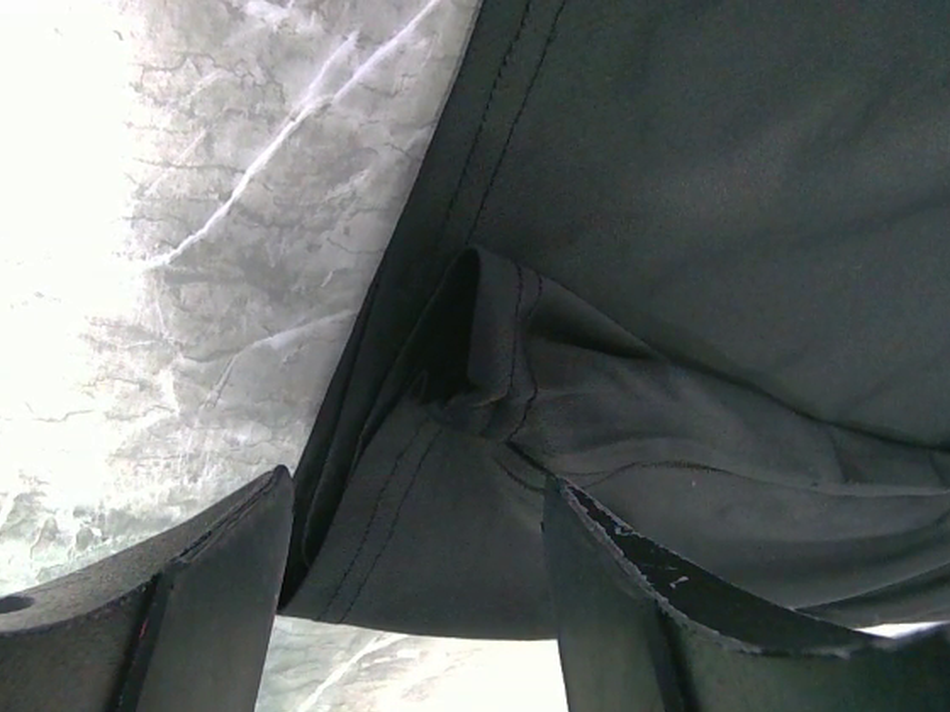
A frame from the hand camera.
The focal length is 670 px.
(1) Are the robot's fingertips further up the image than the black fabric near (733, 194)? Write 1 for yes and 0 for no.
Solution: 0.
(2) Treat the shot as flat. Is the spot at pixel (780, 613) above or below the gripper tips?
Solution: Below.
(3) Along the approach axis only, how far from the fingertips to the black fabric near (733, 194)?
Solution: 6.6 centimetres forward.
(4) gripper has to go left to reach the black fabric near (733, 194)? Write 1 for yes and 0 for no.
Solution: 0
